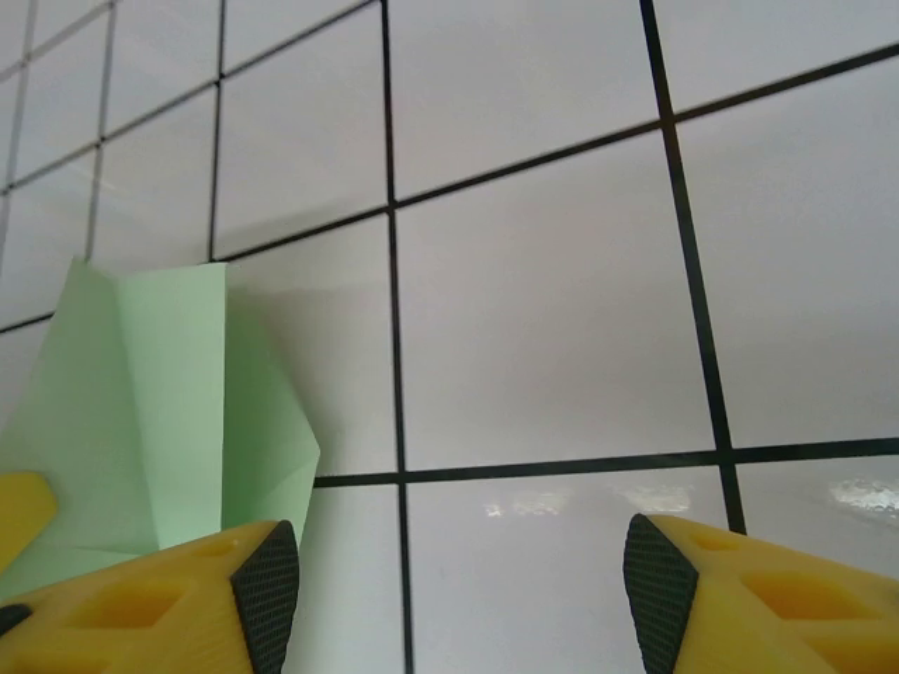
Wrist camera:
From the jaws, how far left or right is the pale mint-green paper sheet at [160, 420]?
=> left 3.9 in
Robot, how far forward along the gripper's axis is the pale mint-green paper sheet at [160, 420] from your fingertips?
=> 3.4 in
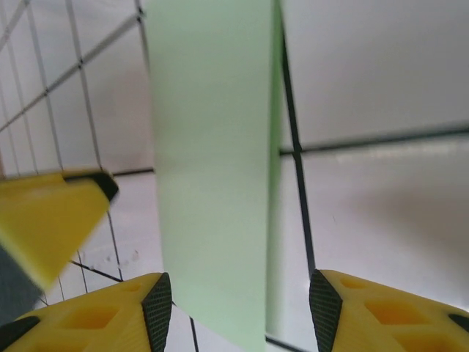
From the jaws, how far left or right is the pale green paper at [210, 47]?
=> left 0.6 in
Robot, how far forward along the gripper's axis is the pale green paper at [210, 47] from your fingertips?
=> 3.8 in
